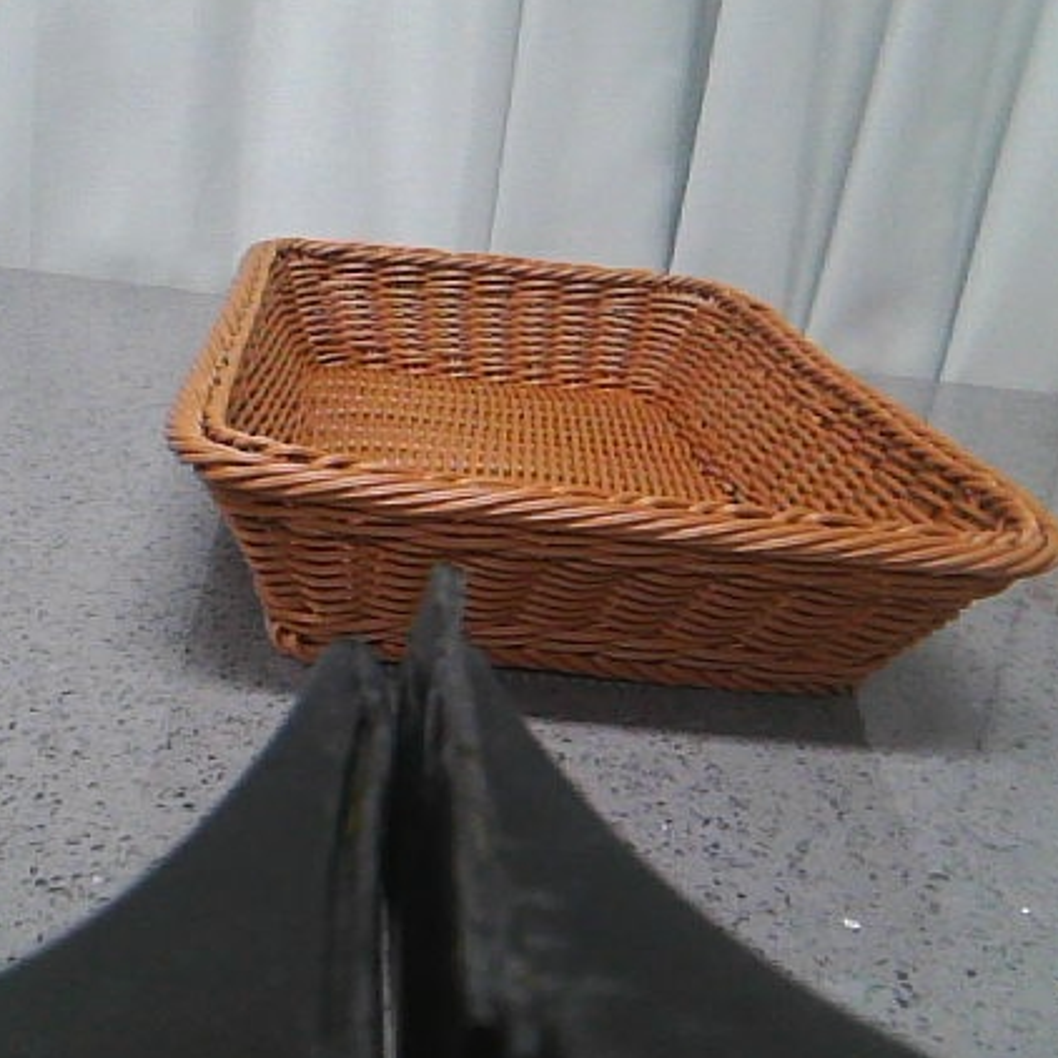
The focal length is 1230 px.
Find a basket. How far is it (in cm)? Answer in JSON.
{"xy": [602, 447], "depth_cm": 53.5}
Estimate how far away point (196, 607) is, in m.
0.366
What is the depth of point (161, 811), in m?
0.274
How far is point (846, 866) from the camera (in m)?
0.286
